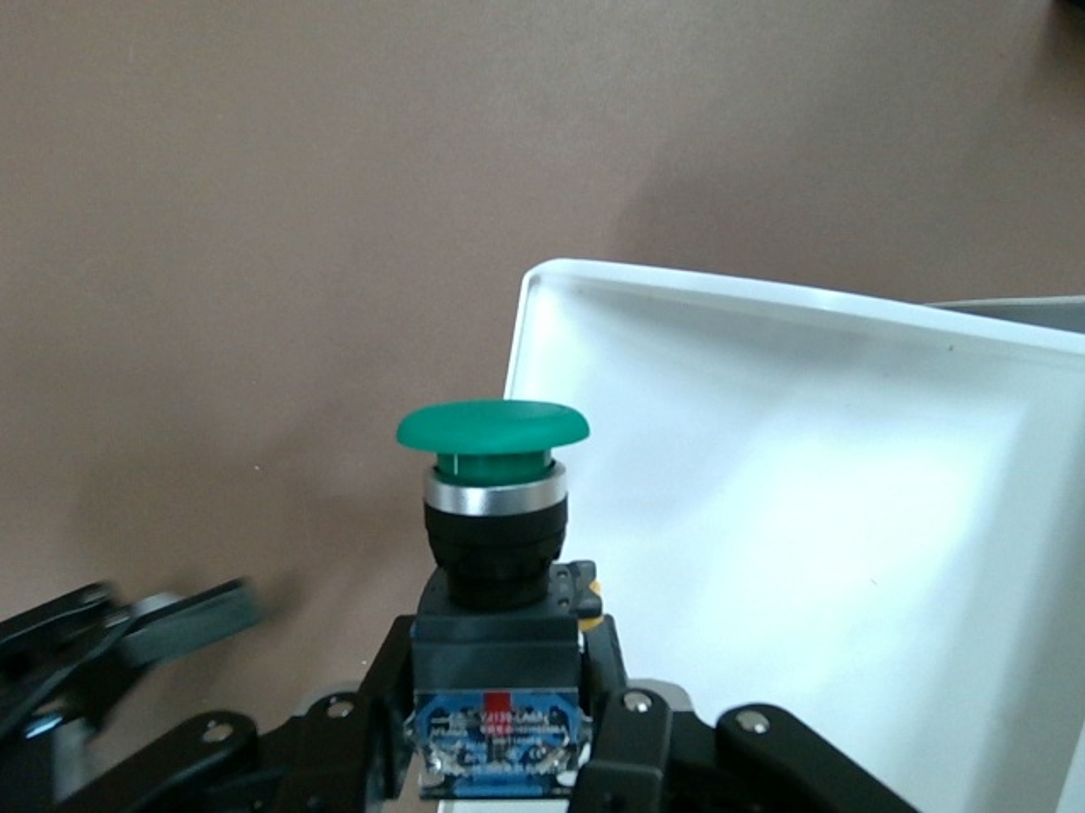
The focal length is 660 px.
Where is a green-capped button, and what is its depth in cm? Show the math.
Pixel: (484, 441)
Opposite edges: (400, 442), (572, 442)
Span in pixels = 572 - 400 = 172 px
Physical span ≈ 3.4 cm
Distance = focal length * physical span / span in pixels = 660 * 3.4 / 172 = 13.0 cm
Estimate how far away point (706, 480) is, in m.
0.215
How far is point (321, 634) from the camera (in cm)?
32.4
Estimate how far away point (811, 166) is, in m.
0.277
